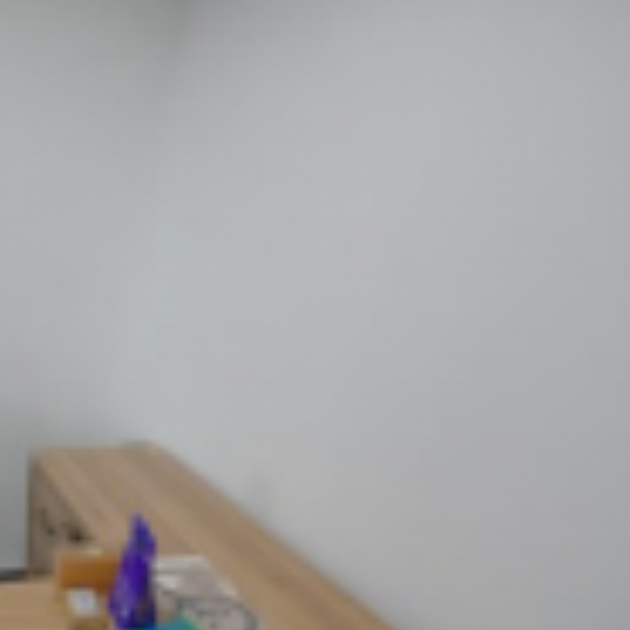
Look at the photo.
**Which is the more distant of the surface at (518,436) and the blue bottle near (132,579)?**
the surface at (518,436)

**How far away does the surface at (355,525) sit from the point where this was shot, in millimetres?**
1292 millimetres

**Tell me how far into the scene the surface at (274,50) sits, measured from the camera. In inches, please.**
68.3 inches

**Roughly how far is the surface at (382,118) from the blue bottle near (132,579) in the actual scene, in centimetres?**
115.9 centimetres

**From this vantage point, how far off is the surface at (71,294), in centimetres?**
208.3 centimetres

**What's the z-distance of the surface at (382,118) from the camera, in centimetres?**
139.4 centimetres

